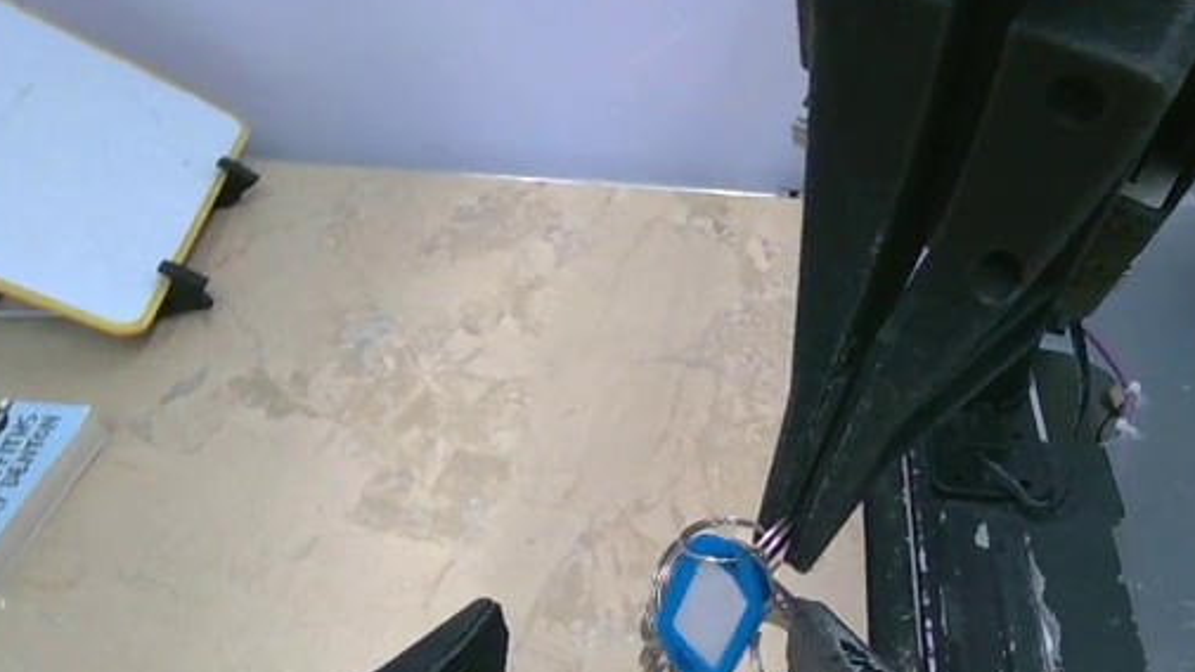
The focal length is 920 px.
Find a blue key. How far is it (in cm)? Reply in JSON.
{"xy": [715, 602], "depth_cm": 18.7}
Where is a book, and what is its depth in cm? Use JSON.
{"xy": [5, 455], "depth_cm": 52.9}
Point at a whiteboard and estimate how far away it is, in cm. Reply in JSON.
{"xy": [74, 164], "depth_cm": 64.9}
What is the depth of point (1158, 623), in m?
0.491
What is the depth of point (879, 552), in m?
0.533
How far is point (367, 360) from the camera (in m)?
0.626
